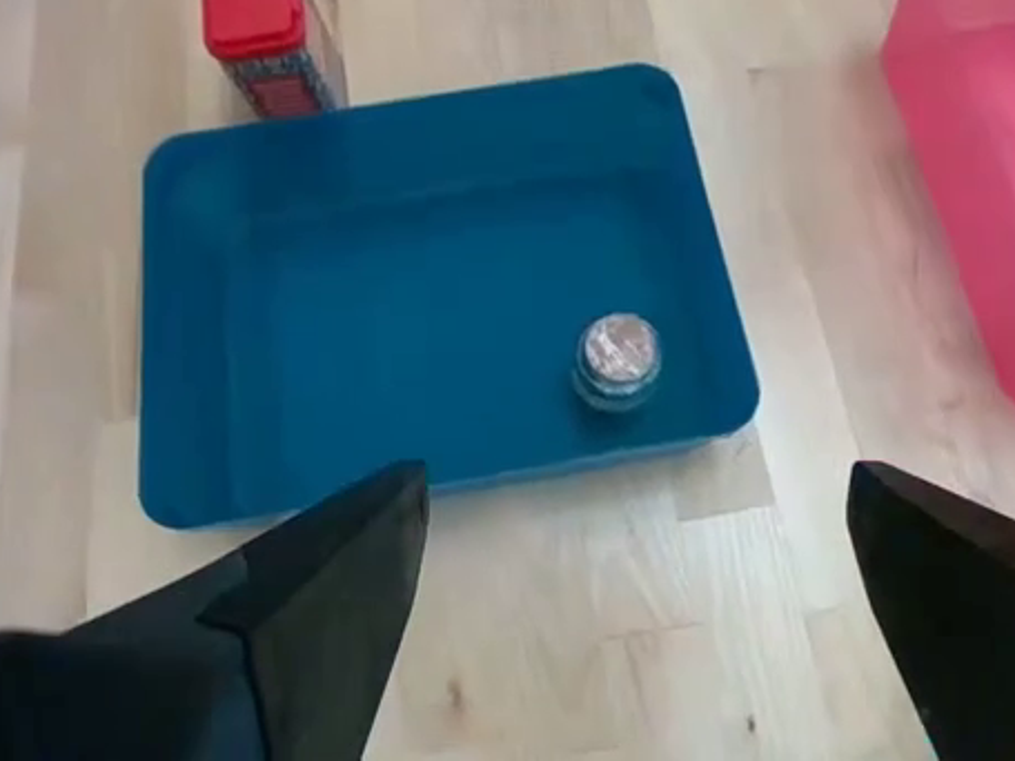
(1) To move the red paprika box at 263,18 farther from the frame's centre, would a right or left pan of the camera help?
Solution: right
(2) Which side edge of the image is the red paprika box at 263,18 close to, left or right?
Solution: left
